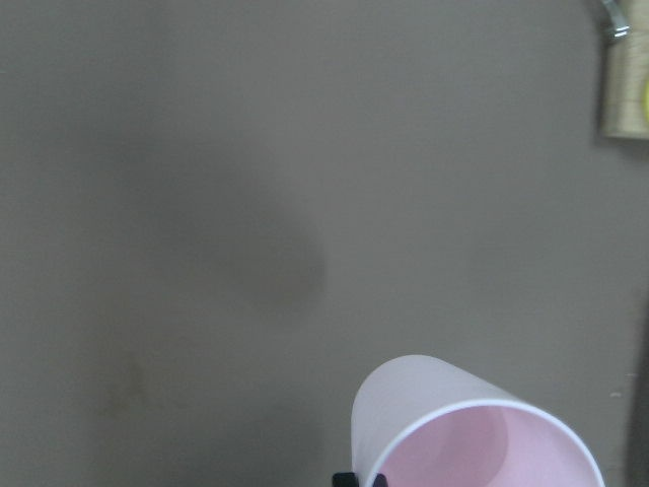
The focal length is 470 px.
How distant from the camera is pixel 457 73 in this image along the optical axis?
0.309 metres

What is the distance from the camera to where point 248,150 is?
0.297 m

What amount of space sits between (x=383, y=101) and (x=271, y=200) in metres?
0.097

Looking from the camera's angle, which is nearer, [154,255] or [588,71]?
[154,255]

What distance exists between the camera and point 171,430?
11.90 inches

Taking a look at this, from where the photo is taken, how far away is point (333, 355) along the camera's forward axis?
31.2cm

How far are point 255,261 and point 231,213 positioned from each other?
0.110ft

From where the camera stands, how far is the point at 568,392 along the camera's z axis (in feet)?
1.095

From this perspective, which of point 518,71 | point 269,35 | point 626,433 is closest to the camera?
point 269,35

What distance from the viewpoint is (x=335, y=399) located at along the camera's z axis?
314 millimetres

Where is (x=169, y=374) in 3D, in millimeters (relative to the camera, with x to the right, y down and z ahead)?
(-99, 82, 300)

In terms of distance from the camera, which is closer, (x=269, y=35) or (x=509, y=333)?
(x=269, y=35)

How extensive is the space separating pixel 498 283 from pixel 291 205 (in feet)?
0.494

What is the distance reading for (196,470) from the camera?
30.6 cm

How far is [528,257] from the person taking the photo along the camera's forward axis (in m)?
0.324

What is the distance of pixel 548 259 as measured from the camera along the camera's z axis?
0.326m

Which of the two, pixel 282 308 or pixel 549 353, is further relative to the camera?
pixel 549 353

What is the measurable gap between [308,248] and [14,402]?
0.205 m

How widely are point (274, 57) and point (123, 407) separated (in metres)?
0.240

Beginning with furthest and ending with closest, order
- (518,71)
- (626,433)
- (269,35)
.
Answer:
(626,433) > (518,71) > (269,35)

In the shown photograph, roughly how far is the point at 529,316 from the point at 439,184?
0.367 feet

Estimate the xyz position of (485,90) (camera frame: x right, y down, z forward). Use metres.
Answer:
(0.106, -0.103, 0.312)

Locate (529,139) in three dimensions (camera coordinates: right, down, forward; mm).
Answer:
(138, -72, 318)
